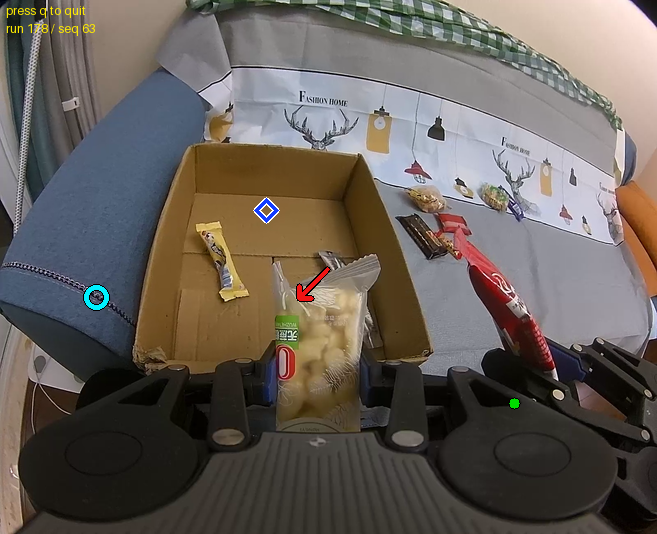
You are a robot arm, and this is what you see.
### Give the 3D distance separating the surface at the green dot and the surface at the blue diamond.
47.3 cm.

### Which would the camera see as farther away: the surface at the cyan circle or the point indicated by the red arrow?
The surface at the cyan circle.

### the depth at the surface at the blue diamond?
49.5 cm.

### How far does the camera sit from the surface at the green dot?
6.6 cm.

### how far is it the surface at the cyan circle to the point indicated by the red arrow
22.9 cm.

